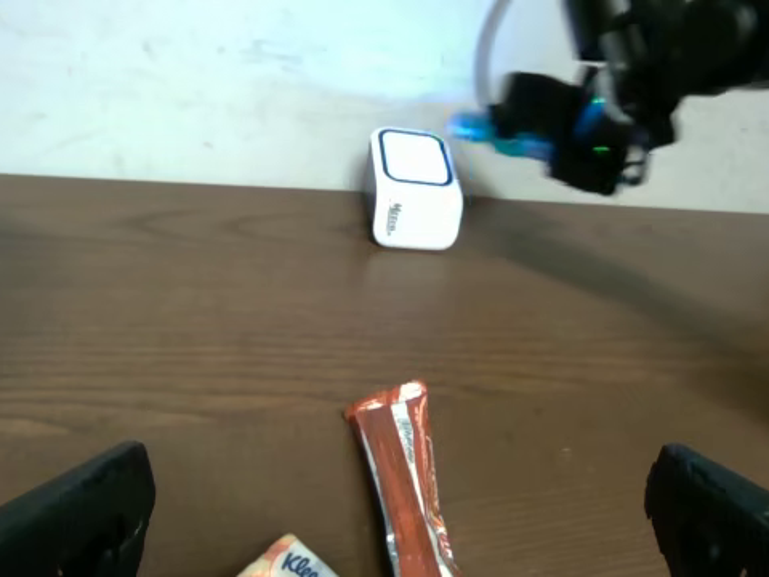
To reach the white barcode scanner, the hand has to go right.
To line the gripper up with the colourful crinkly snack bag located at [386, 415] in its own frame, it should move 0.5 centimetres to the left and 12.9 centimetres down.
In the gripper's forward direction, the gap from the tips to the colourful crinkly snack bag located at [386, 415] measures 17.1 centimetres.
